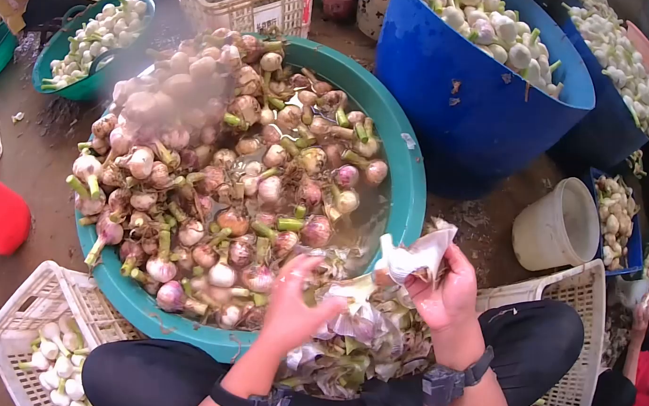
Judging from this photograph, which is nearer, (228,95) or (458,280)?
(458,280)

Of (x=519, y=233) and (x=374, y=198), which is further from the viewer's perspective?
(x=519, y=233)

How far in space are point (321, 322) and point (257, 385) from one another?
0.11 meters

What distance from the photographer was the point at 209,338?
43.2 centimetres

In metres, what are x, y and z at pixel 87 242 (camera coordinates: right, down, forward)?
(-0.465, 0.091, 0.432)

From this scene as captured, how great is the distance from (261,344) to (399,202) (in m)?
0.40

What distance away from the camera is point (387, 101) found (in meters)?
0.64

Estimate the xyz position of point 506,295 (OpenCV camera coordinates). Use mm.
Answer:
(441, 220, 564)

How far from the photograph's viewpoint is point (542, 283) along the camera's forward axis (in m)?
0.45

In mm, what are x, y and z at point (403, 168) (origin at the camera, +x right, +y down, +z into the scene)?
(171, -72, 604)

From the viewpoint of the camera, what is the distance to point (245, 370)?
281 mm

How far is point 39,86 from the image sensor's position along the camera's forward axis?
56.1cm

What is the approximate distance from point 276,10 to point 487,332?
0.94m

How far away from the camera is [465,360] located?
279 mm

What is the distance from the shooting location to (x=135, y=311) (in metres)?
0.41

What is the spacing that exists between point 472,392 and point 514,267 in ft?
2.22

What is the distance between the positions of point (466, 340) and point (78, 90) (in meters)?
1.14

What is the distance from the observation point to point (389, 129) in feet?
2.09

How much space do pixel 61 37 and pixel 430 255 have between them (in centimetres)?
143.3

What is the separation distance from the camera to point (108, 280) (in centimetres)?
41.9

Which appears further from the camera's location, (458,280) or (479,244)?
(479,244)
